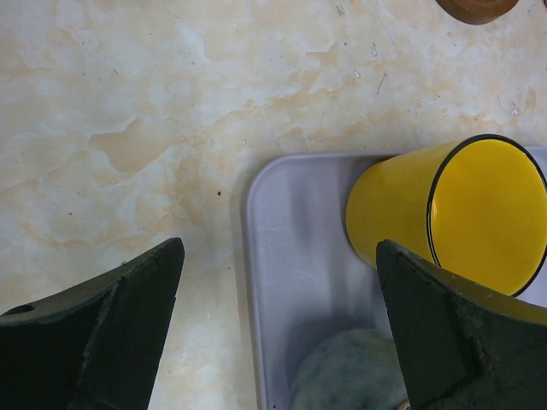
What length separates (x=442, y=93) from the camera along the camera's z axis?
0.271 metres

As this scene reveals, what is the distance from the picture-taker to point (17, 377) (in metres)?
0.060

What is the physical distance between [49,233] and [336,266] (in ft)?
0.576

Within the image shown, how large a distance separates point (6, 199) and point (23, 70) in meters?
0.069

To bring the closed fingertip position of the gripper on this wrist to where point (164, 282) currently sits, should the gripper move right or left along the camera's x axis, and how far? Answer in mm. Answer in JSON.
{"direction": "left", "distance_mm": 44}

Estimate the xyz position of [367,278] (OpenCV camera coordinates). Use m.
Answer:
(0.065, 0.053, 0.243)

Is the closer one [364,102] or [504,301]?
[504,301]

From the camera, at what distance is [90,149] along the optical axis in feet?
0.610

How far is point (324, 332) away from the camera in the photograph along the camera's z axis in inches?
9.07

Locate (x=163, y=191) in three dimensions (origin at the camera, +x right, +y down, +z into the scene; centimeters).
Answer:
(-6.8, -0.8, 19.9)

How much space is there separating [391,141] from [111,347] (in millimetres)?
228

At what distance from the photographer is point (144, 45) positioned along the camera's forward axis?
196 millimetres

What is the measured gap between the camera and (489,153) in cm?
18.2

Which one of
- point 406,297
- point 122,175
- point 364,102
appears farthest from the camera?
point 364,102

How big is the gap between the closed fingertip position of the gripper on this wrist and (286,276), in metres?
0.078

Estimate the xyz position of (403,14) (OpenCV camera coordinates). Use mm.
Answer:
(99, -150, 259)

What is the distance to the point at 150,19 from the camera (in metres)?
0.197

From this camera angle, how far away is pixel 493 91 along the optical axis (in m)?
0.291

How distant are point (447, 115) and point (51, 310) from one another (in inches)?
11.50

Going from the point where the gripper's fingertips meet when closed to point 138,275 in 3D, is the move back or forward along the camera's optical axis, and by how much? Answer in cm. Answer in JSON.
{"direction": "back", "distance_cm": 4.4}

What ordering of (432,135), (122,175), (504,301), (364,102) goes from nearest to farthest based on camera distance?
(504,301), (122,175), (364,102), (432,135)

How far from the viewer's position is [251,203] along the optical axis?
0.213 meters

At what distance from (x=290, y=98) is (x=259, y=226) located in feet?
0.293

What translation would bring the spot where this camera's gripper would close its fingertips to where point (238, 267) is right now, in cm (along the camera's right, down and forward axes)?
(-2.6, 2.1, 6.4)

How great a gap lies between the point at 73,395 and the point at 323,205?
18.0 centimetres

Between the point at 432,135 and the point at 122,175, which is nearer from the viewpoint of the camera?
the point at 122,175
